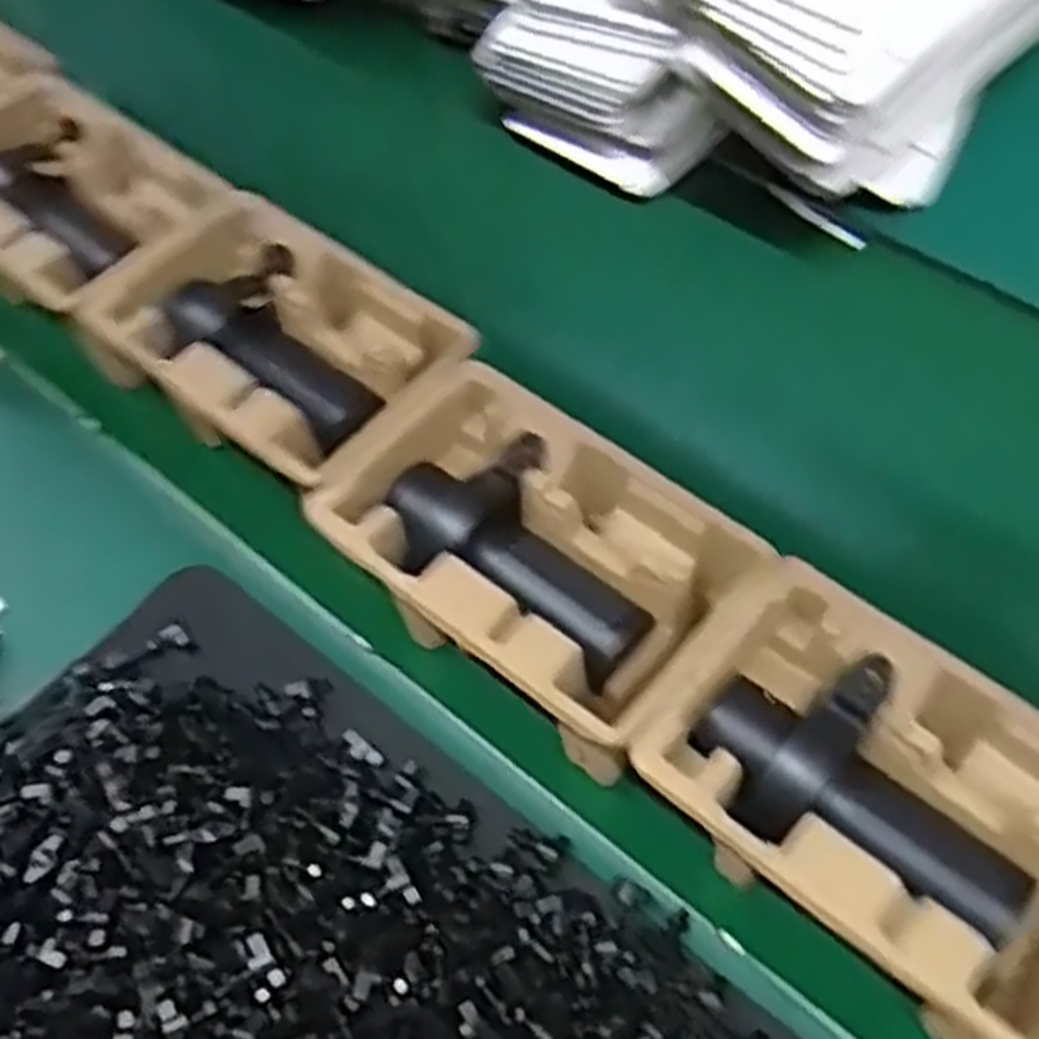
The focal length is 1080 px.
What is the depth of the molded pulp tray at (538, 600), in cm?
61.5
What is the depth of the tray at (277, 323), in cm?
70.1
